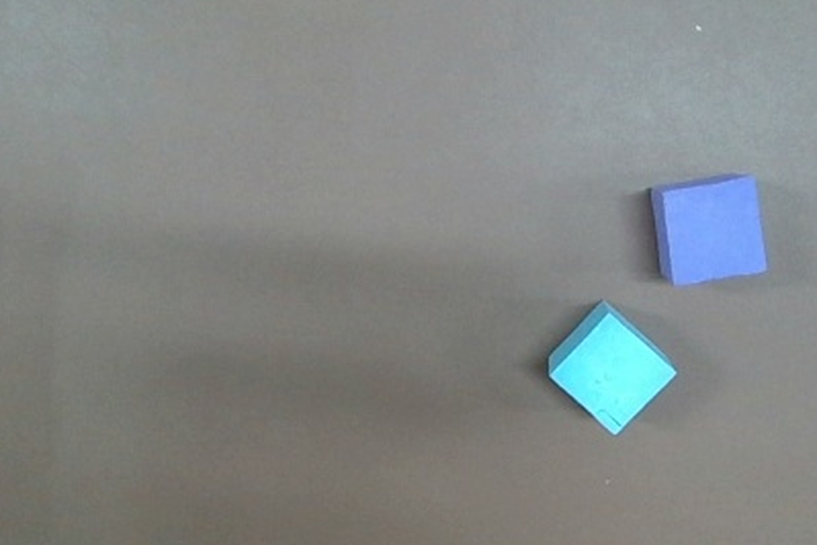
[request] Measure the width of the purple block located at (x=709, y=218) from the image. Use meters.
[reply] 0.06 meters
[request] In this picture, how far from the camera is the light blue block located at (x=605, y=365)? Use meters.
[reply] 0.52 meters
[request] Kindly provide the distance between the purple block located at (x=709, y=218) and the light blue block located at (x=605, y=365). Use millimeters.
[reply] 115 millimeters
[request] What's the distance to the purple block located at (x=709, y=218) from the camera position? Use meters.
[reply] 0.50 meters
